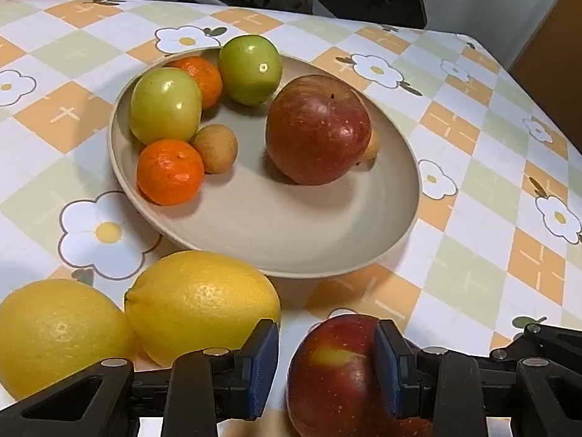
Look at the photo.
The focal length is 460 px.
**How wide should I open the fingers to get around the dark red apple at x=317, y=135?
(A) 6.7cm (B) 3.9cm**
A

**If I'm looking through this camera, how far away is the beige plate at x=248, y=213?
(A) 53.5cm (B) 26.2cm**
B

